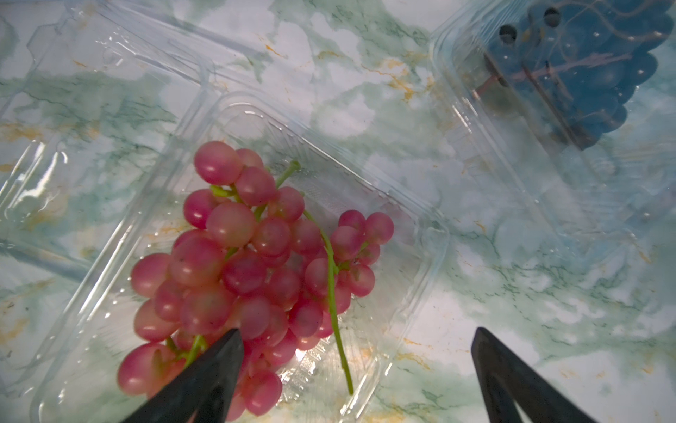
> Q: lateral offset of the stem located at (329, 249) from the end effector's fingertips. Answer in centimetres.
About 1.2 cm to the left, I think.
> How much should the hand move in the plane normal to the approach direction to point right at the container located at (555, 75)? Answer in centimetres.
Move the gripper 11.7 cm to the right and 9.1 cm up.
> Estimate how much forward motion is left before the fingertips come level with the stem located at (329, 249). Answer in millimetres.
About 40 mm along the axis.
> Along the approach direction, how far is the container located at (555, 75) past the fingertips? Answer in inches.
About 3.6 in, forward only.
